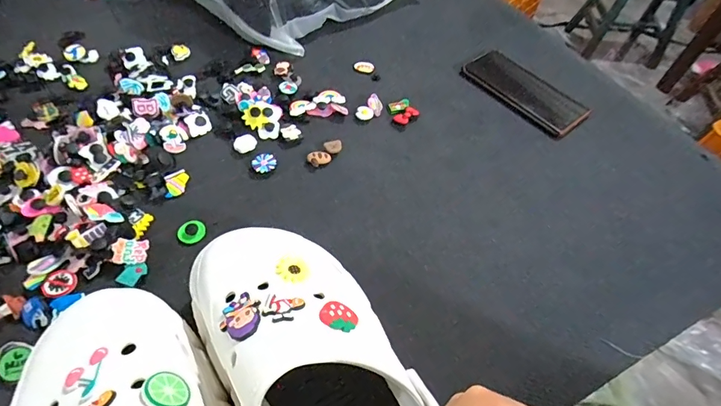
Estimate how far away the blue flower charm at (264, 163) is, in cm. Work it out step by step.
Edges: (251, 163), (277, 163)
True size ~ 2.8 cm
Apparent size = 277 - 251 = 26 px
Focal length ~ 410 px
Distance = focal length * true size / apparent size = 410 * 2.8 / 26 = 44.2 cm
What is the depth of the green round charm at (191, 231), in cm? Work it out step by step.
Edges: (176, 232), (206, 232)
True size ~ 2.8 cm
Apparent size = 206 - 176 = 30 px
Distance = focal length * true size / apparent size = 410 * 2.8 / 30 = 38.3 cm
